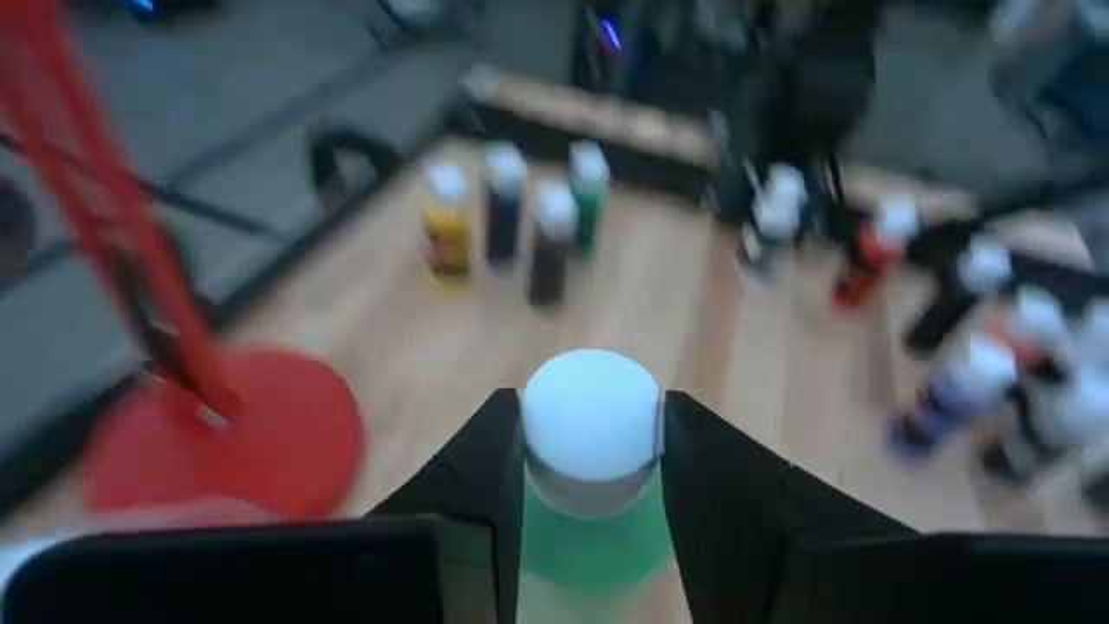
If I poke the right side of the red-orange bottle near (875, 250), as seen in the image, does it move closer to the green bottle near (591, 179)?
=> yes
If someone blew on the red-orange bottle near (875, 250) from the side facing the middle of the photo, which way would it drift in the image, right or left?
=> right
